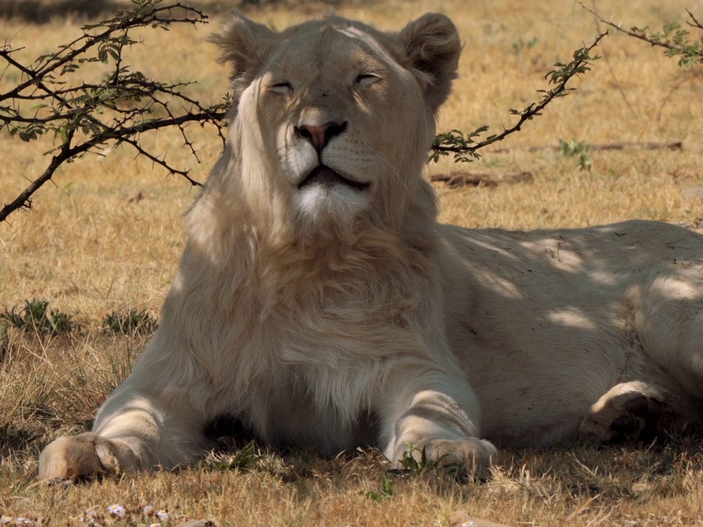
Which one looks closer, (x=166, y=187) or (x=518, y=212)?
(x=518, y=212)

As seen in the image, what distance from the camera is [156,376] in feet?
28.1

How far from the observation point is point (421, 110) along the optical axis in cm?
882

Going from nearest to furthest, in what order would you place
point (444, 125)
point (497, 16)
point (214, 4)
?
point (444, 125), point (497, 16), point (214, 4)

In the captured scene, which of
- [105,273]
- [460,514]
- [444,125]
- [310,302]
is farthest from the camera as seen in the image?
[444,125]

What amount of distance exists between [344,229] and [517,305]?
6.71 feet

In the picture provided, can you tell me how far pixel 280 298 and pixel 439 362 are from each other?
65 centimetres

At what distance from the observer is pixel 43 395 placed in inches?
393

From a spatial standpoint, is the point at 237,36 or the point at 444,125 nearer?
the point at 237,36

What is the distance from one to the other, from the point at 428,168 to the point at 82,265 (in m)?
5.82

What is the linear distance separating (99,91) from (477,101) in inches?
730

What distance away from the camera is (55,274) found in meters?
16.5

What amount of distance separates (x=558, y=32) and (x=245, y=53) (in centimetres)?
2721

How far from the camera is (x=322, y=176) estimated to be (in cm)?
780

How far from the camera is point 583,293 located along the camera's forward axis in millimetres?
10443

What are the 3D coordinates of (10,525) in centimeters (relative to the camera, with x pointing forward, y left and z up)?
(641, 96, -74)

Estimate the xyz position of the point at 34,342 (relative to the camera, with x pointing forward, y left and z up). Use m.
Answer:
(12.14, 1.69, -0.42)

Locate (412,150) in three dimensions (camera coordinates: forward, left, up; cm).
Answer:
(862, -23, 43)

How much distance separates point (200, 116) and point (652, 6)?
29.2 metres

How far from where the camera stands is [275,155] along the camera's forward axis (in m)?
8.06

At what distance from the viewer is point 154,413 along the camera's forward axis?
820 cm

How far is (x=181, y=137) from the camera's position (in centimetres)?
2893

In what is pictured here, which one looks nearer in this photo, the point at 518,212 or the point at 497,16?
the point at 518,212
